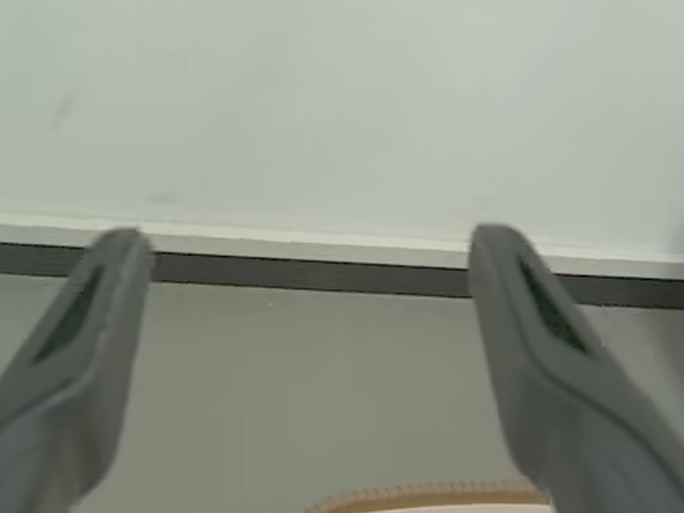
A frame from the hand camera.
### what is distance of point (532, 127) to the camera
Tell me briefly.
Depth: 27.8 inches.

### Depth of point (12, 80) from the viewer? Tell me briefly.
I'd say 24.3 inches.

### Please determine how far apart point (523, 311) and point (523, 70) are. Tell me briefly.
They're about 24.1 inches apart.

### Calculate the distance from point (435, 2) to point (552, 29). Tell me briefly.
It's about 4.1 inches.

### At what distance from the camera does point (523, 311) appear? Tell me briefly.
3.6 inches or so.

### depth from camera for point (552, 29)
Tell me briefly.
25.4 inches from the camera.

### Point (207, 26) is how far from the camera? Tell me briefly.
Estimated at 23.9 inches.

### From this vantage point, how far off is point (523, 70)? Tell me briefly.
Point (523, 70) sits about 26.2 inches away.

